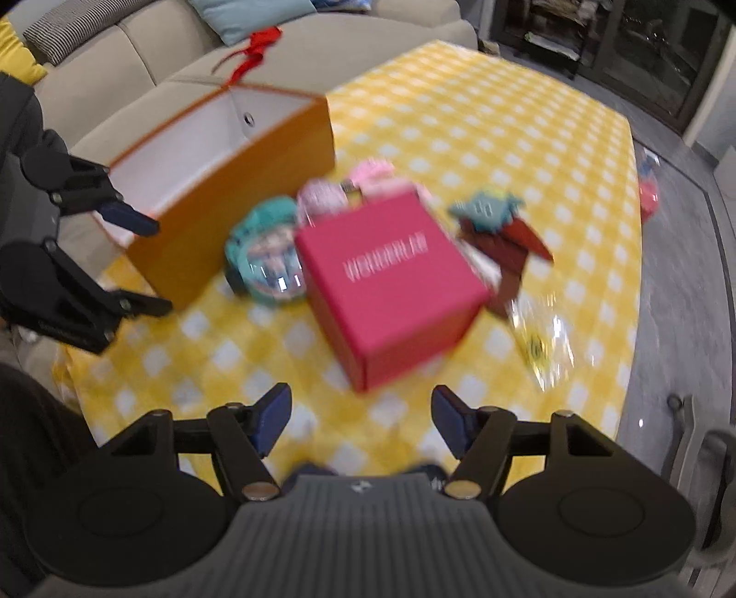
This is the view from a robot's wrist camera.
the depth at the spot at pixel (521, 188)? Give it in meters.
0.462 m
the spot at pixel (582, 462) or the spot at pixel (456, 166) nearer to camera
the spot at pixel (582, 462)
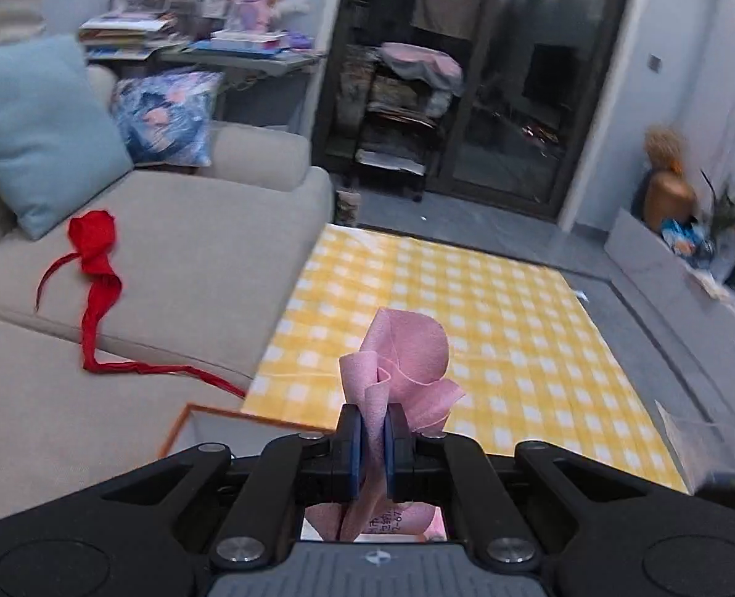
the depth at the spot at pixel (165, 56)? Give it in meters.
1.246 m
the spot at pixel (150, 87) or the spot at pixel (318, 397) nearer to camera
the spot at pixel (318, 397)
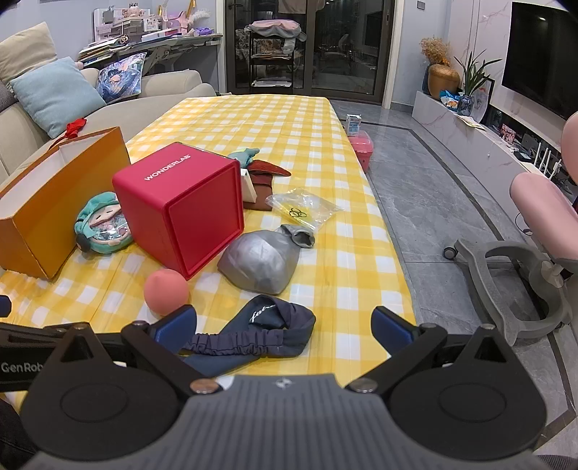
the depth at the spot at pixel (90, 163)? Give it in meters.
0.359 m
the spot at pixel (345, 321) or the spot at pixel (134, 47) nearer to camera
the spot at pixel (345, 321)
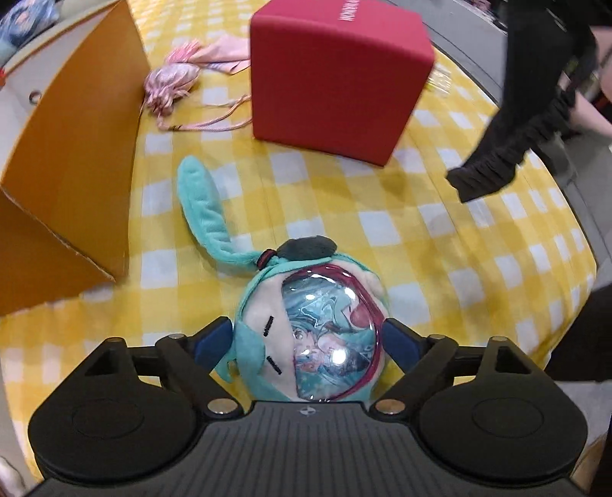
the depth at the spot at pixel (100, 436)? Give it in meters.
0.039 m
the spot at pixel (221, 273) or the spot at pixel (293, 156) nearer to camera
the spot at pixel (221, 273)
